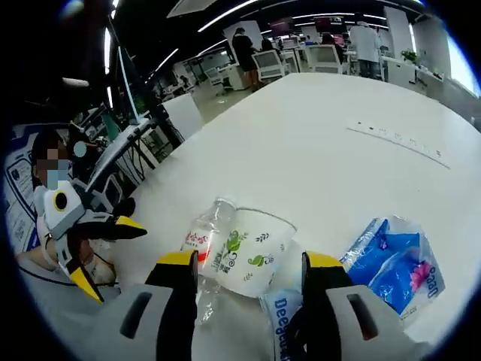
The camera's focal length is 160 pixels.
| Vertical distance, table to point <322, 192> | 0.0cm |
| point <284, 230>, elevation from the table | 5.1cm |
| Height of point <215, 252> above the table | 5.0cm |
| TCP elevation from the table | 6.2cm |
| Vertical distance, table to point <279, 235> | 5.2cm |
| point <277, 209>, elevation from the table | 0.0cm |
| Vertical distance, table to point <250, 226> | 6.4cm |
